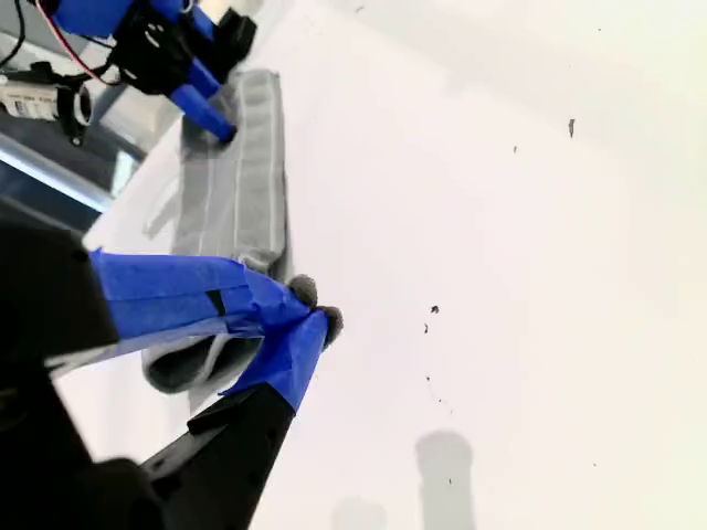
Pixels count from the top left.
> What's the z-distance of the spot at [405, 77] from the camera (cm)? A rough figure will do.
Estimated at 29cm.
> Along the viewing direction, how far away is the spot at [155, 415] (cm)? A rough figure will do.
Roughly 30cm.
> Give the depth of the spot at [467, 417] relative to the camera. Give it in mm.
Estimated at 169mm.
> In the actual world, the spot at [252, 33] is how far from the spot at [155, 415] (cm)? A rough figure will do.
Roughly 39cm in a straight line.
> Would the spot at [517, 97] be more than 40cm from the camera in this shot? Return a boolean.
false
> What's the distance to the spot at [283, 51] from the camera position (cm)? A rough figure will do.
I'd estimate 44cm.
